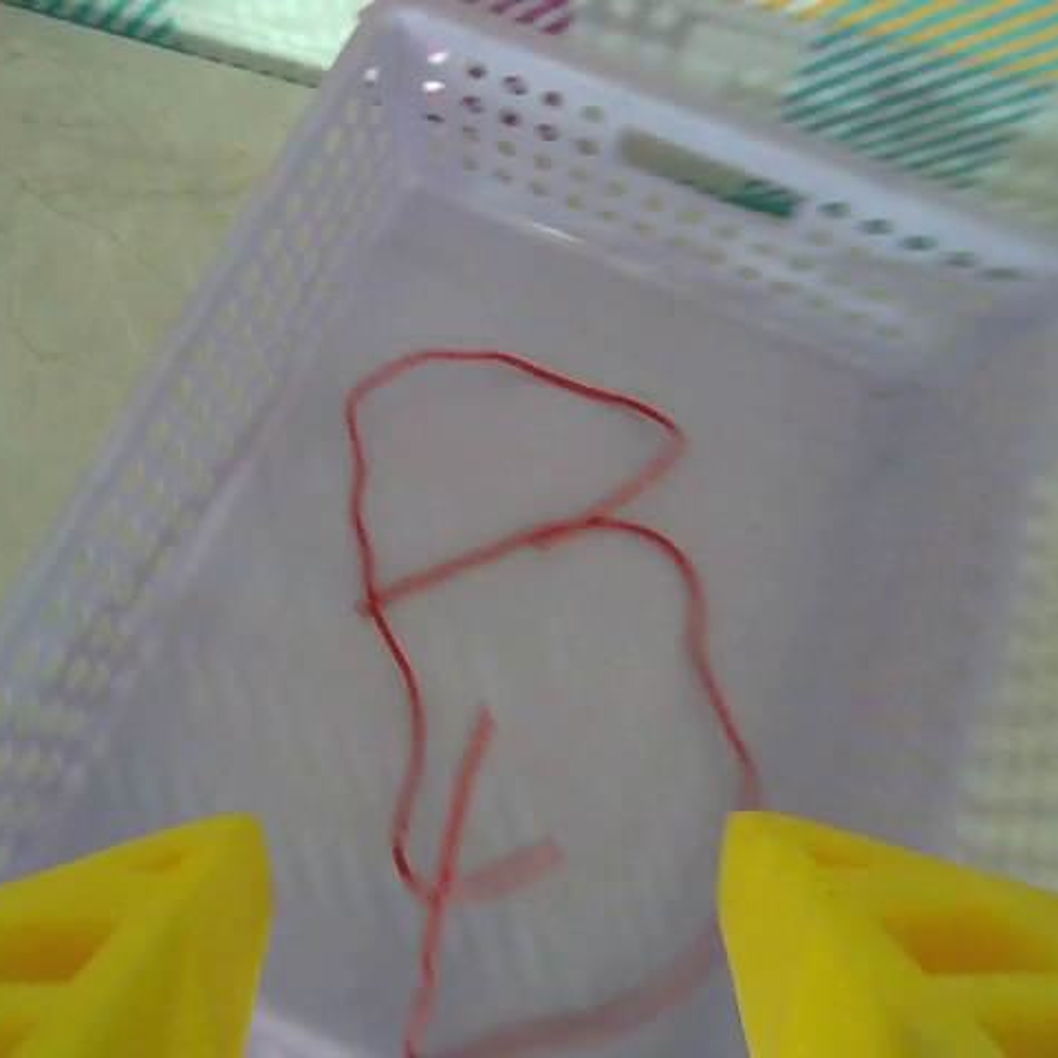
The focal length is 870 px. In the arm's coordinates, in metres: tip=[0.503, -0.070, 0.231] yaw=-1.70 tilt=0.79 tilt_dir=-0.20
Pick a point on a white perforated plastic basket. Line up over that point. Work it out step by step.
White perforated plastic basket: at (854, 340)
Where the gripper would land: (445, 837)
Offset right in the image ≈ 0.160 m
Offset up in the image ≈ 0.184 m
Image right, in the arm's axes = (cos(yaw), sin(yaw)) = (cos(-1.70), sin(-1.70)) = (-0.129, -0.992)
Image up, in the arm's axes = (-sin(yaw), cos(yaw)) = (0.992, -0.129)
Move = offset right × image right + offset up × image up = 0.160 × (-0.129, -0.992) + 0.184 × (0.992, -0.129) = (0.162, -0.182) m
New position = tip + move = (0.503, -0.070) + (0.162, -0.182) = (0.665, -0.252) m
Length of the move = √(0.162² + (-0.182)²) = 0.244 m
Lined up to begin with (within 0.02 m)? 0.244 ≥ 0.02, so no
